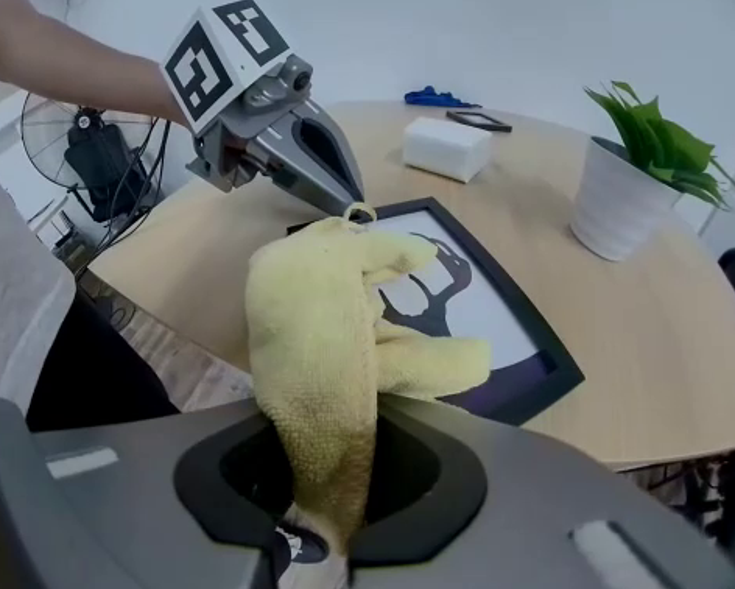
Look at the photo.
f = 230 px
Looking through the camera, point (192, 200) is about 28.7cm away.
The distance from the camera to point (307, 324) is 8.8cm.
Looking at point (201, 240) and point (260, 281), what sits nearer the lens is point (260, 281).
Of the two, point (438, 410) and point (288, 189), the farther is point (288, 189).
